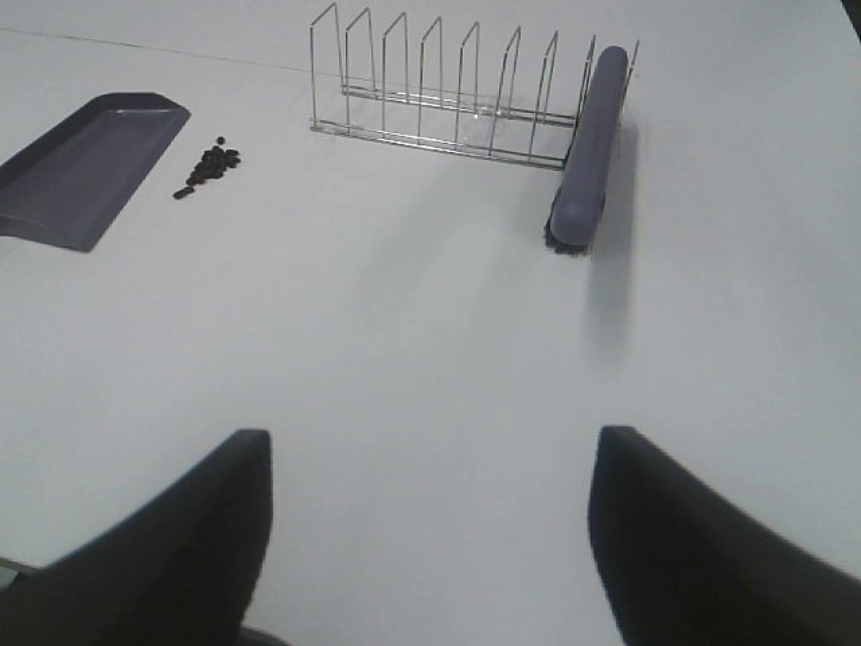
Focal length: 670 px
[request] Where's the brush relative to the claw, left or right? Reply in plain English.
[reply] Easy: right.
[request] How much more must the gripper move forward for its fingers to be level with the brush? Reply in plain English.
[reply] About 40.3 cm.
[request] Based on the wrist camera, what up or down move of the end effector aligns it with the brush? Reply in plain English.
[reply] Looks like 0.4 cm up.
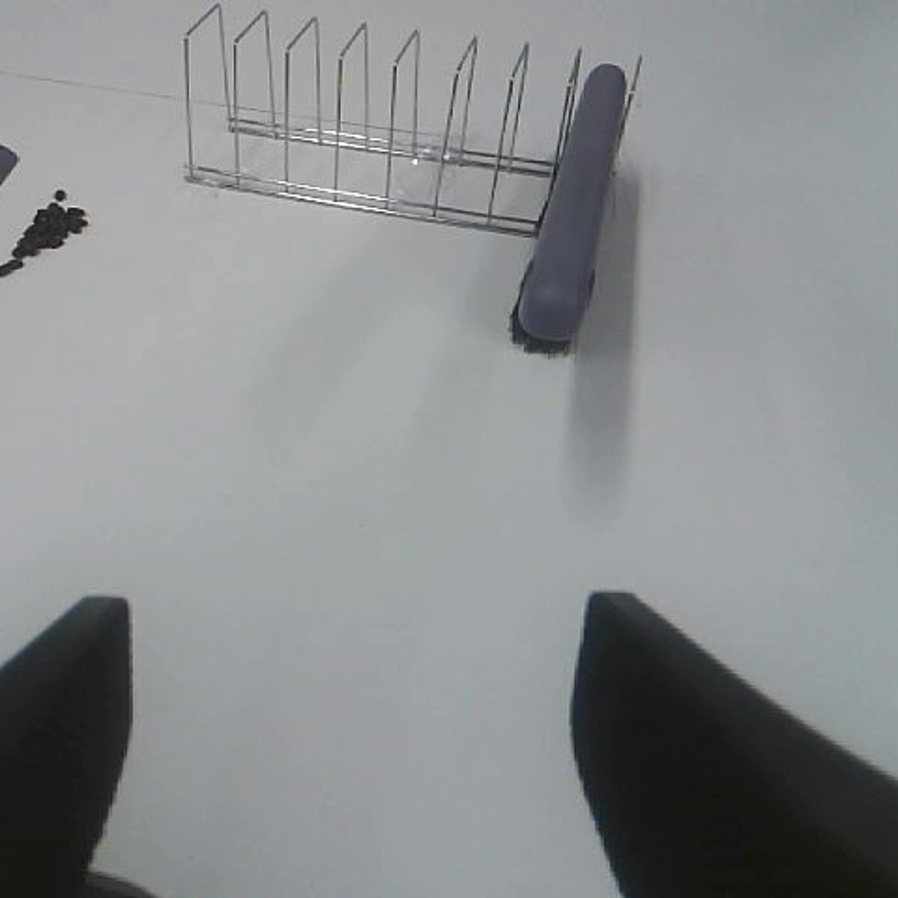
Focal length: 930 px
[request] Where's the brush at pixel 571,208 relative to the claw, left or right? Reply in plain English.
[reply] Easy: right.
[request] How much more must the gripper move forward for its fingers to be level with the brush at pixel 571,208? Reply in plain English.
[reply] About 36.8 cm.
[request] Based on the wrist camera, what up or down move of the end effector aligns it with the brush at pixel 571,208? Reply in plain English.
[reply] Looks like 0.3 cm up.
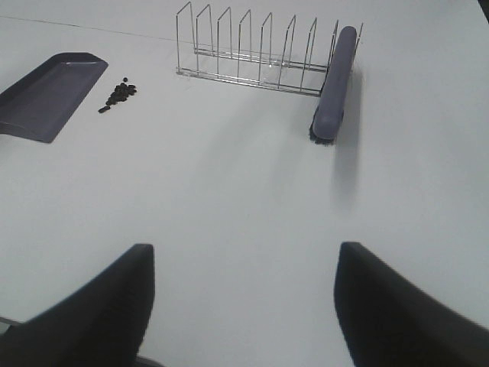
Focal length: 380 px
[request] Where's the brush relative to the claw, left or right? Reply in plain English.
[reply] Easy: right.
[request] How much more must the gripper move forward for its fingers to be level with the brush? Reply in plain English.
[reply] About 40.4 cm.
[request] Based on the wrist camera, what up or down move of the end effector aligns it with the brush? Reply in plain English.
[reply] Looks like 0.3 cm up.
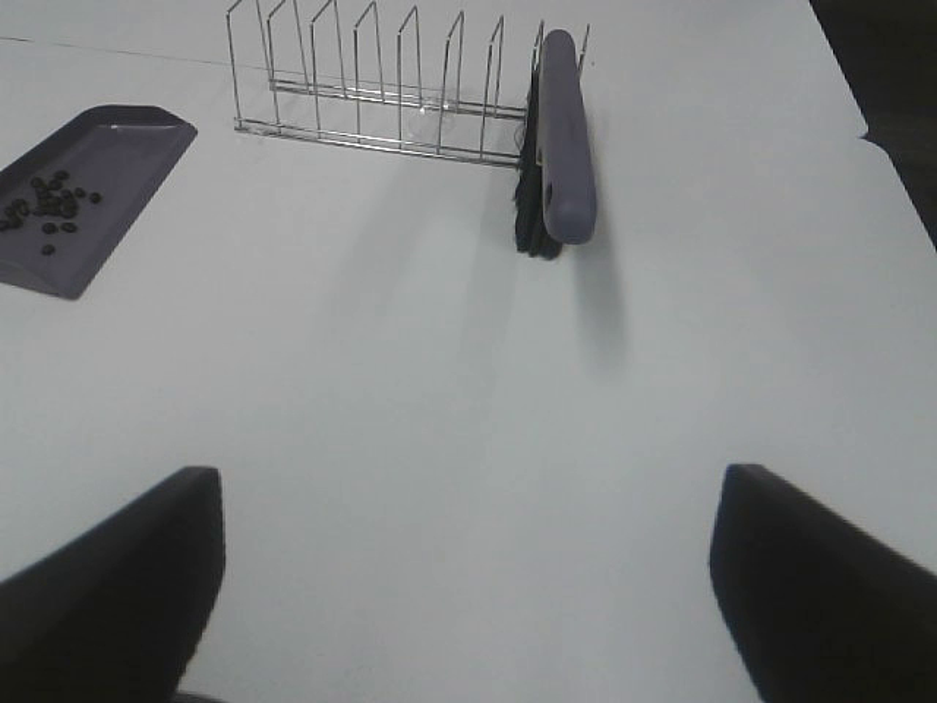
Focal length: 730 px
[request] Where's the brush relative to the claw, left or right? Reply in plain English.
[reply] Easy: right.
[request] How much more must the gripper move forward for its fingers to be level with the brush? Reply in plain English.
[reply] About 37.0 cm.
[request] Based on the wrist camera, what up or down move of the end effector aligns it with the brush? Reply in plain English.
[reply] Looks like 1.8 cm up.
